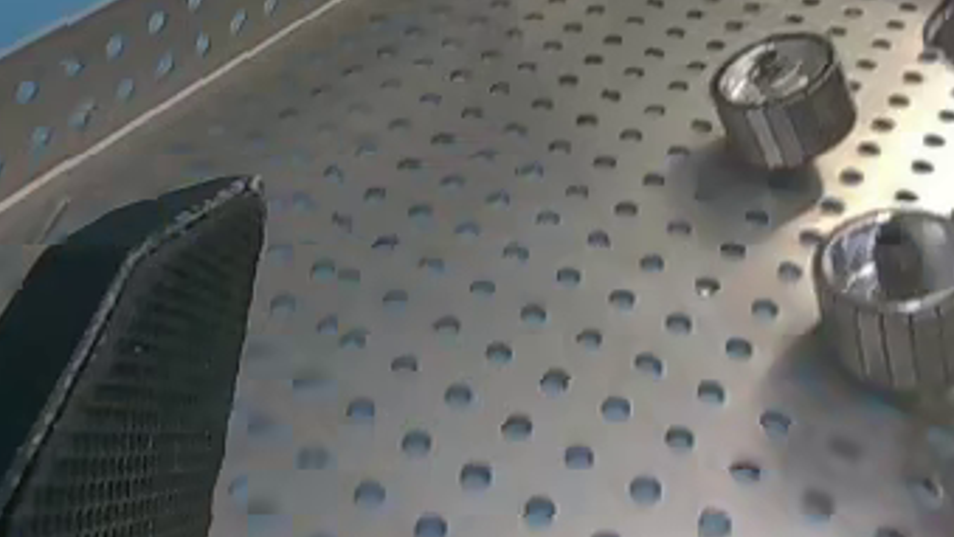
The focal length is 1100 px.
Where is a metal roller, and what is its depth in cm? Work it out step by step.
Position in the image: (783, 102)
Edge pixels: (761, 42), (805, 164)
Span in pixels = sqrt((805 - 761)^2 + (164 - 42)^2) = 130 px
Physical span ≈ 3.6 cm
Distance from the camera = focal length * physical span / span in pixels = 1100 * 3.6 / 130 = 30.5 cm
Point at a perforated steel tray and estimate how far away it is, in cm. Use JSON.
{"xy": [564, 518], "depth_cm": 20.9}
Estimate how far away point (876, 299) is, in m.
0.226
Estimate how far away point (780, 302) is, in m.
0.257
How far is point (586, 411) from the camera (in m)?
0.231
